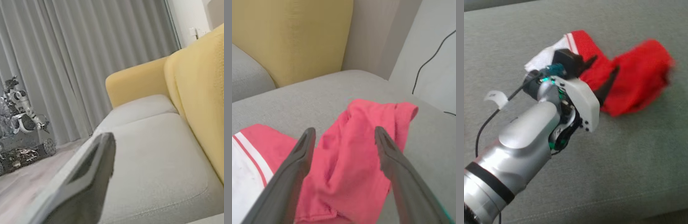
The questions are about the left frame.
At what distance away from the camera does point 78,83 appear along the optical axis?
3.978 m

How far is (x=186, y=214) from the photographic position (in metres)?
0.619

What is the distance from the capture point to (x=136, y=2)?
3747mm

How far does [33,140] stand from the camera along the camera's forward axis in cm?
363.2

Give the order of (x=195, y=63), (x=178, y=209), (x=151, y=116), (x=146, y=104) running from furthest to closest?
(x=146, y=104) > (x=151, y=116) > (x=195, y=63) > (x=178, y=209)

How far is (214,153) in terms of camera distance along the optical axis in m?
0.719

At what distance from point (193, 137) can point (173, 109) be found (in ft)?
2.363

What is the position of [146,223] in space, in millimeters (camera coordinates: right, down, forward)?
(73, 239, 632)

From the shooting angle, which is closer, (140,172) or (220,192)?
(220,192)

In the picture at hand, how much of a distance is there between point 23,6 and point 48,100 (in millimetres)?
1191

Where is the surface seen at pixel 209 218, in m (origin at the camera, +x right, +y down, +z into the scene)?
(0.159, 0.178, 0.469)

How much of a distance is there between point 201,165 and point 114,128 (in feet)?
3.190

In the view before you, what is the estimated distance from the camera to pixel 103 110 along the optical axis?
3.975m

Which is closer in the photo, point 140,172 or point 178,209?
point 178,209

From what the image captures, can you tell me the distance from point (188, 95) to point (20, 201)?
166.3 cm

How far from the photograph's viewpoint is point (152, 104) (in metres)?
2.200

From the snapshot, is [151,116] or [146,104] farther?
[146,104]

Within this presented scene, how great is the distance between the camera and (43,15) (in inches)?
155.31

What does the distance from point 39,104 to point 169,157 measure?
340.3cm

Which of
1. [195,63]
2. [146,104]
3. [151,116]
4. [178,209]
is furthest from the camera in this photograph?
[146,104]

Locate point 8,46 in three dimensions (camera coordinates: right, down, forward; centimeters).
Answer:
(-125.8, -81.6, 405.3)

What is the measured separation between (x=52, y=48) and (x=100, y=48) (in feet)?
1.979

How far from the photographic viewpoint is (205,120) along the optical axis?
72.7 cm
